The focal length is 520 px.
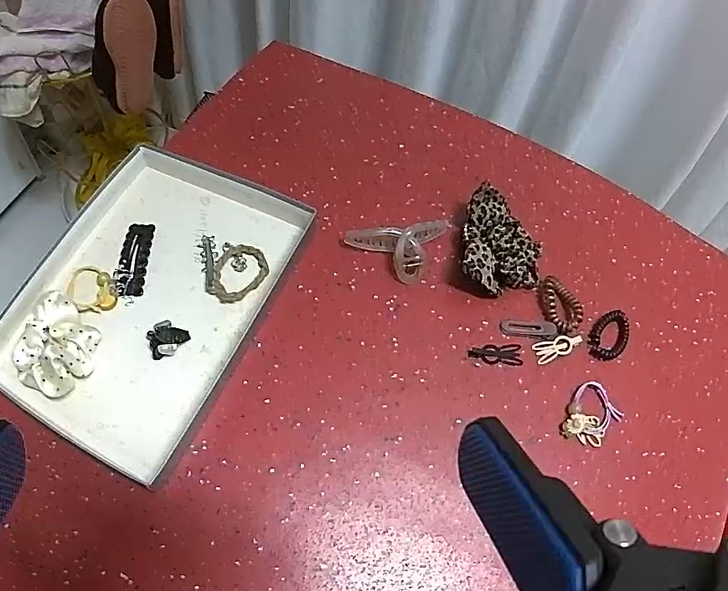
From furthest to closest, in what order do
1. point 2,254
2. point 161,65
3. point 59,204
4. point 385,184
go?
point 59,204 → point 2,254 → point 161,65 → point 385,184

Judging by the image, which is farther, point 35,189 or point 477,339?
point 35,189

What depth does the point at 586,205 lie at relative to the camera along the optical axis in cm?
58.4

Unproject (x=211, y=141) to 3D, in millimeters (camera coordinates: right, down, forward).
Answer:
(-169, -177, 552)

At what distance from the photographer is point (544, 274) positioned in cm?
52.4

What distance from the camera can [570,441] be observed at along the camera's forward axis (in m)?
0.440

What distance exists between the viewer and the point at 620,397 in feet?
1.538

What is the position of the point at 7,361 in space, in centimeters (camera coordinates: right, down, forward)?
(-32.2, 6.5, 39.0)

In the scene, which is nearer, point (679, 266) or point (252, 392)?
point (252, 392)

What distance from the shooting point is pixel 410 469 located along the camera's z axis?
41.0cm

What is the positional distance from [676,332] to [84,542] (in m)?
0.628

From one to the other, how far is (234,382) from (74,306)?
0.156 metres

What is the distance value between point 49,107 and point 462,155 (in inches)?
40.27

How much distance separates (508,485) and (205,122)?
0.570 metres

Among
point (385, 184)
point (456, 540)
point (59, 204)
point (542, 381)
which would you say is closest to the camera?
point (456, 540)

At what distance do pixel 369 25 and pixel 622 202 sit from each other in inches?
21.08

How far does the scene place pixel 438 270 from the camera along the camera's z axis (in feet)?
1.661

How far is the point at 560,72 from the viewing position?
0.720m

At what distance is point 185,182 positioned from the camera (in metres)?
0.512

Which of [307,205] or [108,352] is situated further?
[307,205]

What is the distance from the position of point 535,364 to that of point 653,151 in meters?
0.490

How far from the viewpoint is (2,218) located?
1081 millimetres

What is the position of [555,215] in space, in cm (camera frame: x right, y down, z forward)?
(22.5, -8.8, 56.7)
